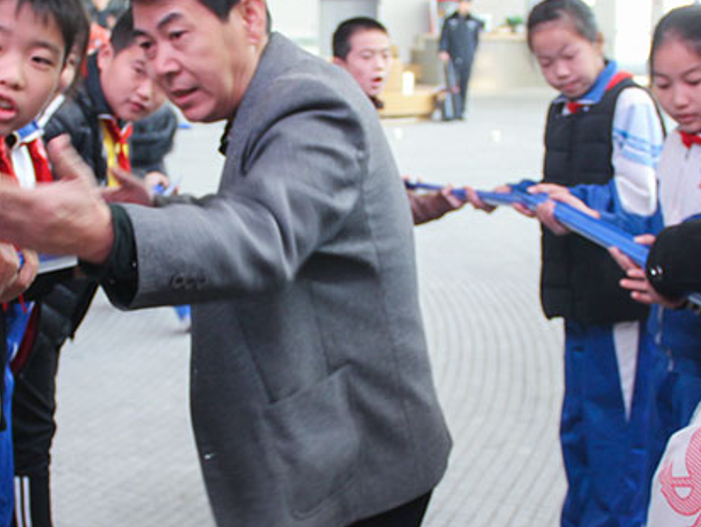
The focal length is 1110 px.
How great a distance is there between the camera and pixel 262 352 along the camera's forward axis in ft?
6.62

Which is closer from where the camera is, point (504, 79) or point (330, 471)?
point (330, 471)

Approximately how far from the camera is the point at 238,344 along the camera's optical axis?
2.02m

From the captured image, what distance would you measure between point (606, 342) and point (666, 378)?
18.4 inches

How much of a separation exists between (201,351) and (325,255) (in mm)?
295

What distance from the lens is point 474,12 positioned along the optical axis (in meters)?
26.8

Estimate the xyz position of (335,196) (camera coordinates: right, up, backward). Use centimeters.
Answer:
(-3, 11, -191)

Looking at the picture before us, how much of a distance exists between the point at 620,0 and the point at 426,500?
25583 millimetres

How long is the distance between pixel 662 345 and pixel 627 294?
44cm

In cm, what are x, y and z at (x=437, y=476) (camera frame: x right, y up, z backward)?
(18, -44, -227)

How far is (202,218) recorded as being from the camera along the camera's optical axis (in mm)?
1677

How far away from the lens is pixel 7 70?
94.3 inches

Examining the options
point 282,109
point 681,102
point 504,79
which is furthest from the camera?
point 504,79

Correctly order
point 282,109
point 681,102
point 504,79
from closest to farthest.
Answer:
point 282,109 → point 681,102 → point 504,79

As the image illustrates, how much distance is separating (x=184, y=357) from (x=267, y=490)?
15.2 ft

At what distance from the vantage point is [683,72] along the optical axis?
10.6 ft

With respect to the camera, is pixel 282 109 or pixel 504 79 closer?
pixel 282 109

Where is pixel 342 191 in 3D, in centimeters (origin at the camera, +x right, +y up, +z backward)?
(-2, 12, -194)

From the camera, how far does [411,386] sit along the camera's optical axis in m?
2.20

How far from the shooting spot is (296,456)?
2.03 metres

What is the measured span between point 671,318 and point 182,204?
1.92m

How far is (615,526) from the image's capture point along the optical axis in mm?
3688

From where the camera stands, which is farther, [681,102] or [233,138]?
[681,102]
